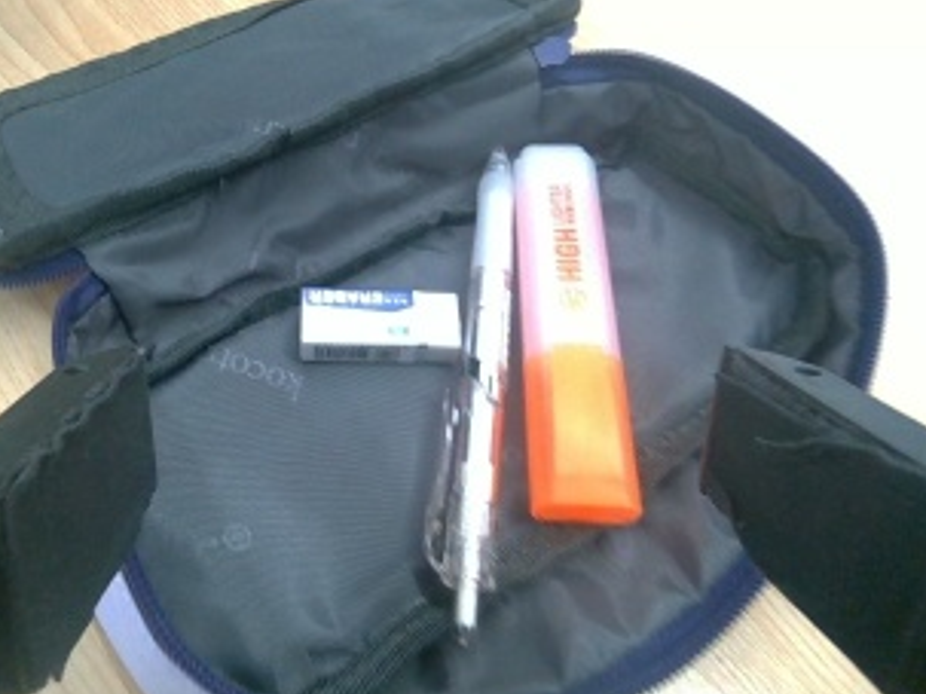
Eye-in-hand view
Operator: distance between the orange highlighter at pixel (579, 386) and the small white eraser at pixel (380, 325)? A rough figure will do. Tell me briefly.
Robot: Somewhere around 5cm.
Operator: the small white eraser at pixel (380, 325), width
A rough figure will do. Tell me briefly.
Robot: Maybe 2cm.
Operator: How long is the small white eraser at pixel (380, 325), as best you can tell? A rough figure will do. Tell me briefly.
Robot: 4cm, roughly.
